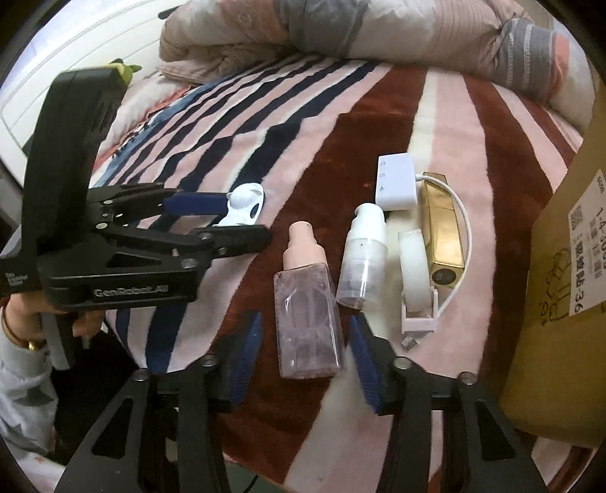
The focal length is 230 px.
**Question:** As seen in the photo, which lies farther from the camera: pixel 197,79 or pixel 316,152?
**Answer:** The farther one is pixel 197,79.

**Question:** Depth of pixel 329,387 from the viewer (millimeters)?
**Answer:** The depth is 106 mm.

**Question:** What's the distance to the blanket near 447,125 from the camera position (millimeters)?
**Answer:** 179 mm.

